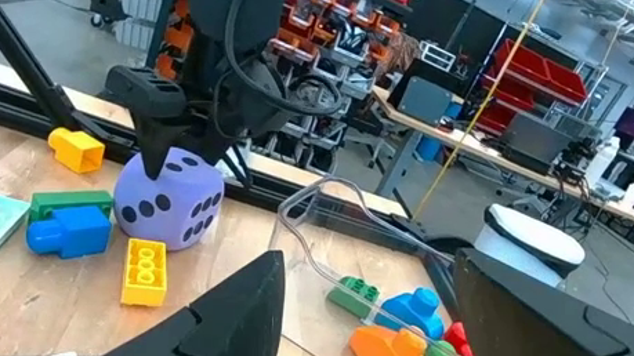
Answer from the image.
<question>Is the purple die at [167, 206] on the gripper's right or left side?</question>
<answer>Left.</answer>
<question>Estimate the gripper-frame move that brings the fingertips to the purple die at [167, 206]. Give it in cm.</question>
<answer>Left by 15.8cm / down by 10.4cm / forward by 28.6cm.</answer>
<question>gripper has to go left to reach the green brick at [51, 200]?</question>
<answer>Yes.</answer>
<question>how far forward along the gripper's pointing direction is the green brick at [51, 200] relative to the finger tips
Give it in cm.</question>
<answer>Around 26.1cm.</answer>
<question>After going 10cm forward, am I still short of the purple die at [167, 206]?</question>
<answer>Yes.</answer>
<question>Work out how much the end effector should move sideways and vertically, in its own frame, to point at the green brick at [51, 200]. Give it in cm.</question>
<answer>Left by 25.1cm / down by 8.9cm.</answer>
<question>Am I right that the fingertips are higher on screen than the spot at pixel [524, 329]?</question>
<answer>Yes.</answer>
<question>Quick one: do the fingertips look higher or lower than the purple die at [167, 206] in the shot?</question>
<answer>Lower.</answer>
